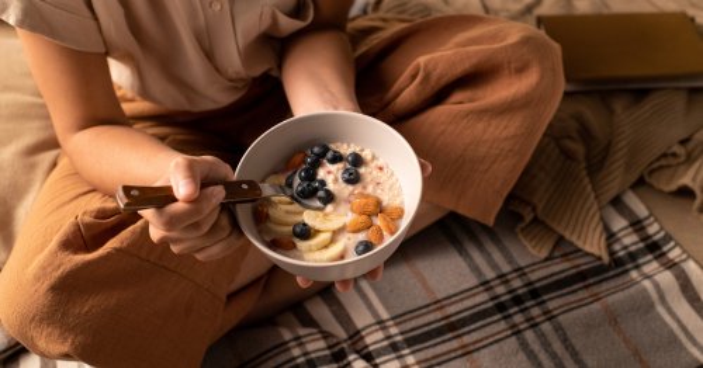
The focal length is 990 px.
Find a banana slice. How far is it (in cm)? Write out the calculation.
Location: (325, 253)
Opposite edges: (302, 259), (343, 249)
Size in pixels = sqrt((343 - 302)^2 + (259 - 249)^2) = 42 px
Actual size: about 3.4 cm
Depth = focal length * actual size / size in pixels = 990 * 3.4 / 42 = 80.1 cm
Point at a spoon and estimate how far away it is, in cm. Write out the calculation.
Location: (231, 194)
Opposite edges: (115, 195), (322, 204)
Size in pixels = sqrt((322 - 115)^2 + (204 - 195)^2) = 207 px
Actual size: about 15.8 cm
Depth = focal length * actual size / size in pixels = 990 * 15.8 / 207 = 75.6 cm
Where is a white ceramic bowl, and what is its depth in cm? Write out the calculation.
Location: (328, 134)
Opposite edges: (236, 176), (421, 180)
Size in pixels = sqrt((421 - 236)^2 + (180 - 176)^2) = 185 px
Actual size: about 16.2 cm
Depth = focal length * actual size / size in pixels = 990 * 16.2 / 185 = 86.7 cm
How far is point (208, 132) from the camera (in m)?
1.100
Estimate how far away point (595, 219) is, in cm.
116.7
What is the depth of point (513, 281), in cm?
114.9
